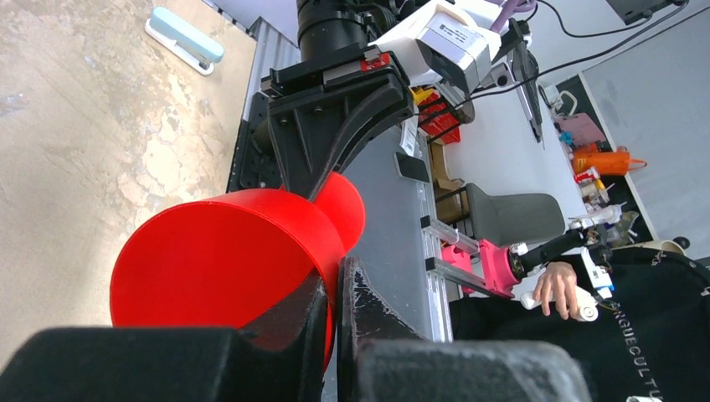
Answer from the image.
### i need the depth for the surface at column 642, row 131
About 2.41 m

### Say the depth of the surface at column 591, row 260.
About 0.79 m

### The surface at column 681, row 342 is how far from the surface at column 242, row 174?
About 0.95 m

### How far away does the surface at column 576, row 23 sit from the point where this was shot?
About 2.49 m

